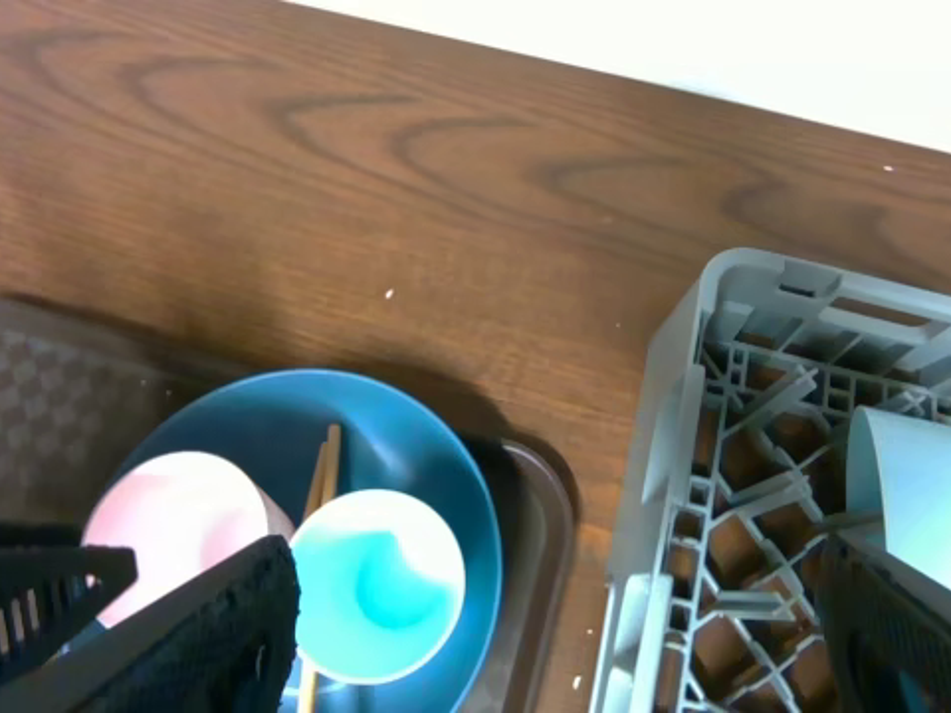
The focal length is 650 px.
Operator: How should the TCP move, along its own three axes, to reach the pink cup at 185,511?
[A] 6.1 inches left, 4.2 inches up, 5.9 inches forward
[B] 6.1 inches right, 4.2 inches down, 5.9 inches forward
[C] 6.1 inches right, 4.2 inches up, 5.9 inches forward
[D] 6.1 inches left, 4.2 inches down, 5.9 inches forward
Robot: [D] 6.1 inches left, 4.2 inches down, 5.9 inches forward
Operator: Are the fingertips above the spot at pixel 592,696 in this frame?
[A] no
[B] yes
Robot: [B] yes
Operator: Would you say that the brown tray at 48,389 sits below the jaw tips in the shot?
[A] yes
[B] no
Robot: [B] no
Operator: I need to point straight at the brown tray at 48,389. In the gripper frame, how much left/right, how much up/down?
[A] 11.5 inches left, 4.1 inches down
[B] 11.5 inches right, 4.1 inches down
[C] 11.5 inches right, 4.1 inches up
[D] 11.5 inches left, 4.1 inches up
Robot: [A] 11.5 inches left, 4.1 inches down
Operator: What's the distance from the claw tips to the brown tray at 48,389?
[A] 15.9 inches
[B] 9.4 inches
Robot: [A] 15.9 inches
